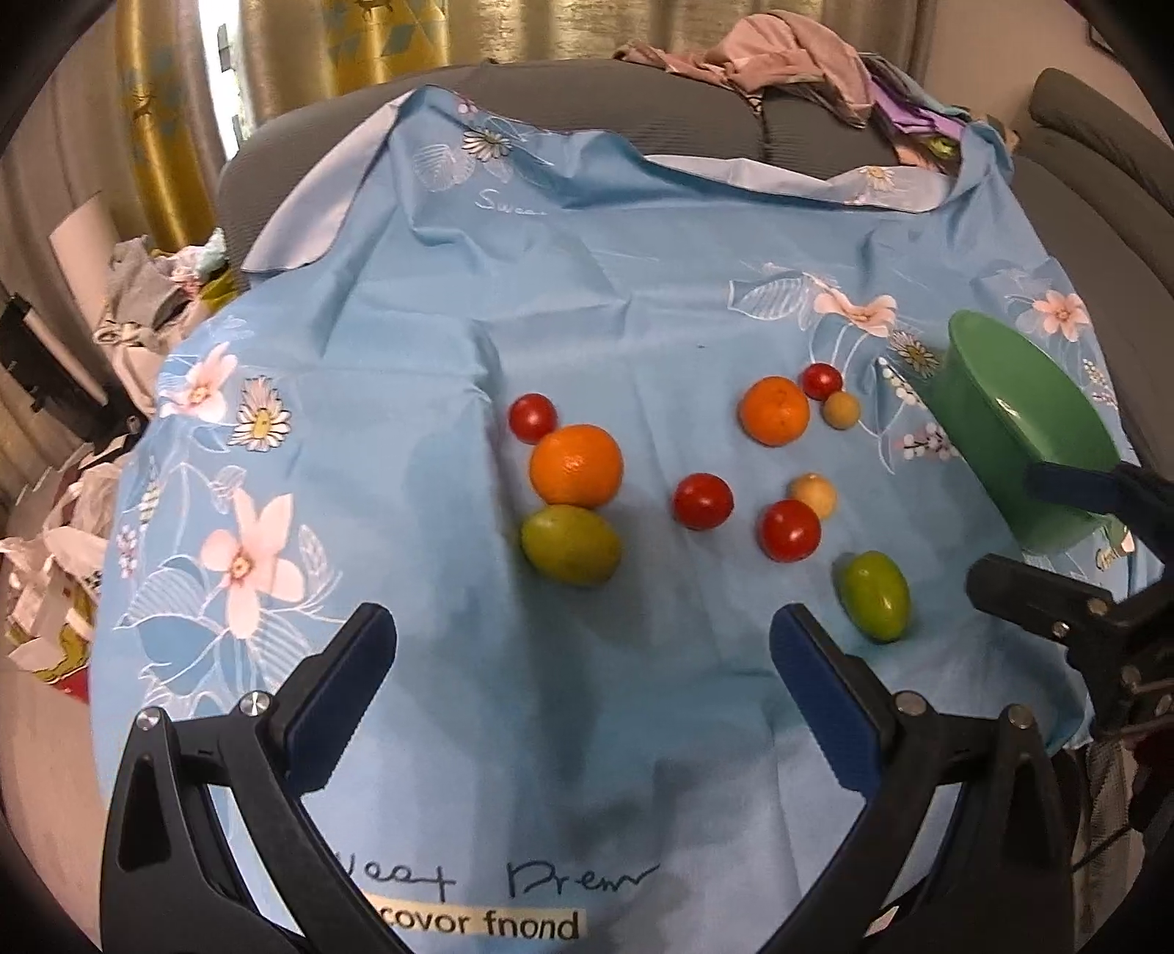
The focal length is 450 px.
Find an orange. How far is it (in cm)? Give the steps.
Location: (577, 465)
Edges: (530, 460), (622, 469)
Apparent size = √((622 − 530)² + (469 − 460)²) = 92 px
Actual size ≈ 4.4 cm
Depth = focal length × actual size ÷ apparent size = 450 × 4.4 ÷ 92 = 21.5 cm
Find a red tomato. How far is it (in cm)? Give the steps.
Location: (703, 501)
Edges: (672, 501), (734, 501)
Apparent size = 734 − 672 = 62 px
Actual size ≈ 3.1 cm
Depth = focal length × actual size ÷ apparent size = 450 × 3.1 ÷ 62 = 22.5 cm
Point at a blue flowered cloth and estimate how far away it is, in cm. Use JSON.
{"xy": [605, 759], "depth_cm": 14.5}
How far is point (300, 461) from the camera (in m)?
0.236
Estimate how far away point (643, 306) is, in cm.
30.0
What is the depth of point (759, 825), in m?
0.120
